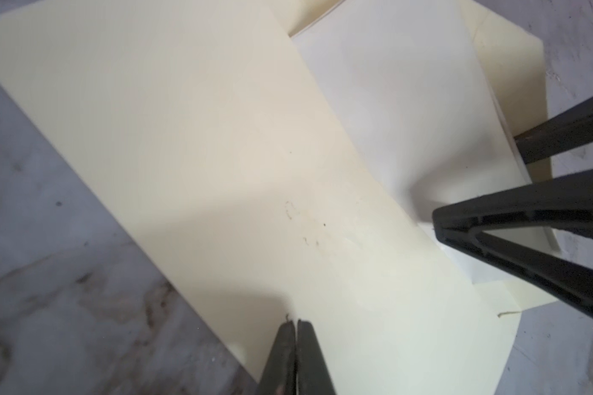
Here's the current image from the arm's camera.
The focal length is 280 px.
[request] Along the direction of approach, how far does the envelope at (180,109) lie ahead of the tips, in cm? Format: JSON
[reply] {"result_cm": 3.7}
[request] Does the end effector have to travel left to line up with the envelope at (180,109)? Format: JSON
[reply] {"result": true}
